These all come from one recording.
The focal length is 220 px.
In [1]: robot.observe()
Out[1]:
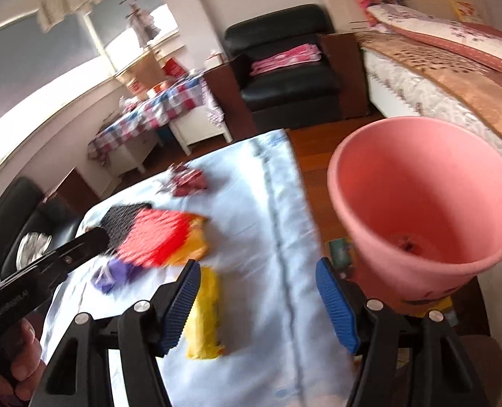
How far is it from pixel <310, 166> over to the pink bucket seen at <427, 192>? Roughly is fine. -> roughly 804 millimeters
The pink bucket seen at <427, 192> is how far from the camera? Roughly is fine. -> roughly 270 millimeters
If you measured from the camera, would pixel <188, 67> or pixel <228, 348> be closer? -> pixel <228, 348>
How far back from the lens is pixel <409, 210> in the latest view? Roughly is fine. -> roughly 310 millimeters
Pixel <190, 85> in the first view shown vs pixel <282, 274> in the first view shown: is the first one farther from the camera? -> yes
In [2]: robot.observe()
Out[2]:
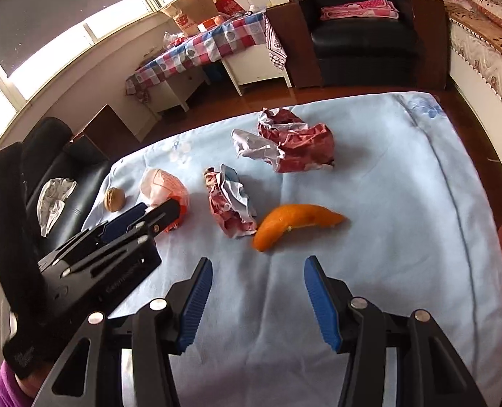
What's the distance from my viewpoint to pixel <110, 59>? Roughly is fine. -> roughly 1250 millimeters
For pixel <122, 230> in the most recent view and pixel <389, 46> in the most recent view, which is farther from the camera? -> pixel <389, 46> in the most recent view
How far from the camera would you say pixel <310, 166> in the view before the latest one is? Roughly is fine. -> roughly 1057 millimeters
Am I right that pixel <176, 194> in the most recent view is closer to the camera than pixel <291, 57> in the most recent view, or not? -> yes
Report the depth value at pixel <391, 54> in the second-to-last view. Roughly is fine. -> roughly 604 millimeters
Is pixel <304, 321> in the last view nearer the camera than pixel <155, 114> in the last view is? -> yes
